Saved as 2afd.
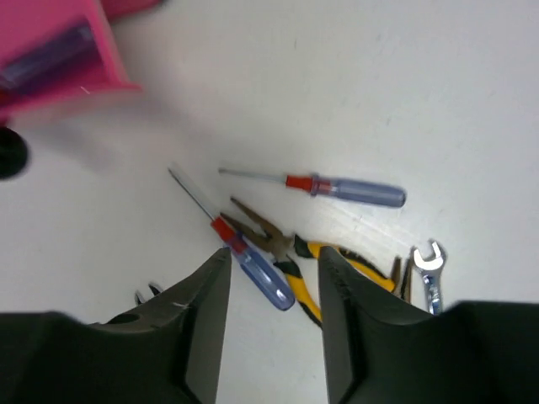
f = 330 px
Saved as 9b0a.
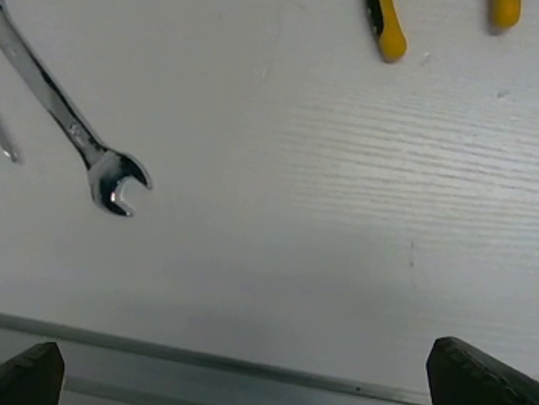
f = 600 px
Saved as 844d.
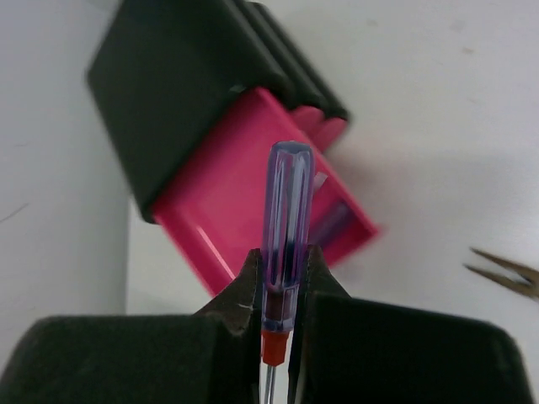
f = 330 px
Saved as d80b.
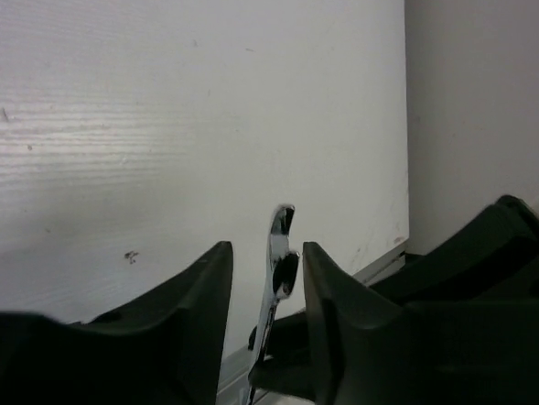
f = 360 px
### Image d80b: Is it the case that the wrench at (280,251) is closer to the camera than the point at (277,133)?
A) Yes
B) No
A

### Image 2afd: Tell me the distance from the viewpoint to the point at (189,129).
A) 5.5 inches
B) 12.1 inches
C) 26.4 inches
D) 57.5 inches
B

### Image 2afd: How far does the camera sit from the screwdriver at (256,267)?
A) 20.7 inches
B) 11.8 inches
B

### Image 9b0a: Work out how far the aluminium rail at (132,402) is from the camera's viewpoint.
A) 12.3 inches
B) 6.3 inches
A

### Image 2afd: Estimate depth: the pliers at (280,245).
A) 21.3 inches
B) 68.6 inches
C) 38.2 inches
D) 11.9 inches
D

